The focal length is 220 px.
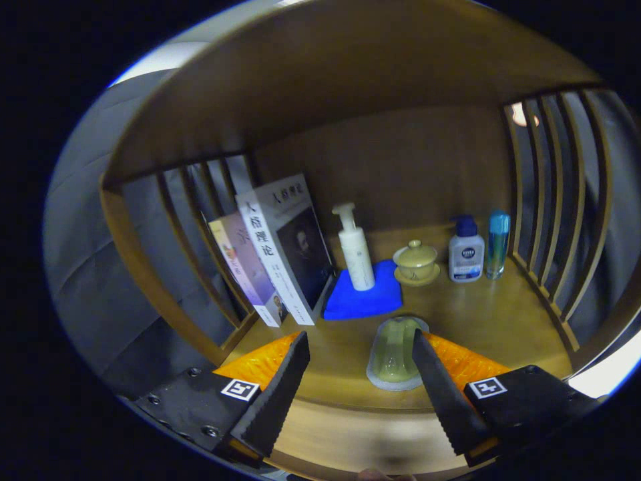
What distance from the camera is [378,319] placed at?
0.320m

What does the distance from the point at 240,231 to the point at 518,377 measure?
1.173 feet

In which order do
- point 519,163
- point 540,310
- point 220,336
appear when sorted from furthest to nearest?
point 220,336
point 519,163
point 540,310

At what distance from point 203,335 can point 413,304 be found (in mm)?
356

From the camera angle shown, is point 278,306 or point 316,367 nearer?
point 316,367

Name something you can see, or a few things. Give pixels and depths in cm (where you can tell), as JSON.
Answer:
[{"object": "small clear cup", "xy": [394, 354]}, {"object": "desk", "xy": [499, 321], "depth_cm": 21.7}]

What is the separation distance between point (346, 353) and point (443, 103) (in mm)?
499

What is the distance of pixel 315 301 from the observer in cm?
36.7

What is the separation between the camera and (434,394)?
71 millimetres

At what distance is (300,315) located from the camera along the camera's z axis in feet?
1.133

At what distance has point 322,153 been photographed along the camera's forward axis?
1.339 ft

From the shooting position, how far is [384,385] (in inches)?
7.38

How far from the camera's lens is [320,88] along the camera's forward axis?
0.185 meters

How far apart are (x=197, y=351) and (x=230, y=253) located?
0.194 m

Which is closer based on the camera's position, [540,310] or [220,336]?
[540,310]

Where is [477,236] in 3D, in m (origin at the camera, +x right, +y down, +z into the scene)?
(0.251, -0.011, 0.287)

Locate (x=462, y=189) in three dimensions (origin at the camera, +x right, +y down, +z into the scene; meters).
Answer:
(0.259, -0.115, 0.337)

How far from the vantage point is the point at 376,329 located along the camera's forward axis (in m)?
0.300
